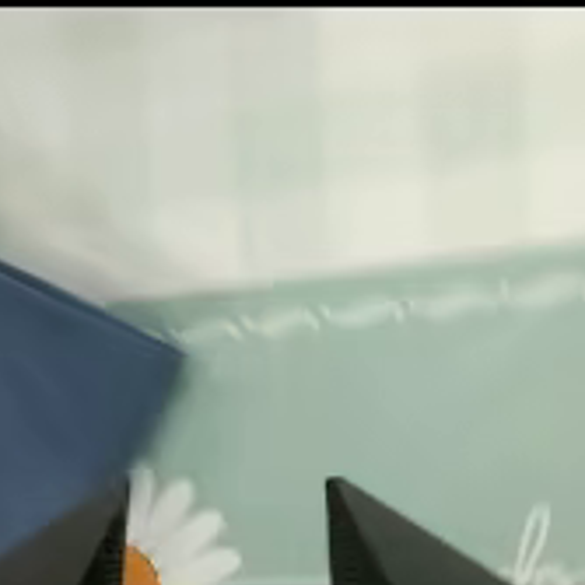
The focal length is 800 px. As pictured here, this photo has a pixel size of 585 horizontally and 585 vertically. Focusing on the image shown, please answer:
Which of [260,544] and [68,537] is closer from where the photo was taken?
[68,537]

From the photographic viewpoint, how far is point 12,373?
0.376 meters

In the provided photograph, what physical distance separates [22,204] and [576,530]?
0.289 m

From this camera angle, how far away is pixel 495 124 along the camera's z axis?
0.341m

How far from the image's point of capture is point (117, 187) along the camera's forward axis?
0.380 metres

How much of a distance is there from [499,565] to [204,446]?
135 millimetres

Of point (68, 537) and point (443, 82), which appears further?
point (443, 82)

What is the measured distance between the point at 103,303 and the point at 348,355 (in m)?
0.120

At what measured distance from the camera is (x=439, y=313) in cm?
34.0

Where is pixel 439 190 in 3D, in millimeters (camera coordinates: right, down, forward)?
(61, -42, 344)

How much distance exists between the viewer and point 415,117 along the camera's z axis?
1.144 feet

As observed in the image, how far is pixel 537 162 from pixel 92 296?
204 mm

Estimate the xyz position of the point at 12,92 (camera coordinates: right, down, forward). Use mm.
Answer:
(-139, -100, 396)

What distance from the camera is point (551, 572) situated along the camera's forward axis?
32.4 centimetres

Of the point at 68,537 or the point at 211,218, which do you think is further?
the point at 211,218

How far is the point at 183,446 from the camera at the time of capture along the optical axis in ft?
1.199

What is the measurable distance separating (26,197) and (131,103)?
0.232 ft

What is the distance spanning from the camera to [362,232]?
35.1 centimetres

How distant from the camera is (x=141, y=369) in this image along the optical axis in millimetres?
368

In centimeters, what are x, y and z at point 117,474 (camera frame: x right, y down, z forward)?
(-8.3, 8.7, 37.3)

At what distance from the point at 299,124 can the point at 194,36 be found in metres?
0.066
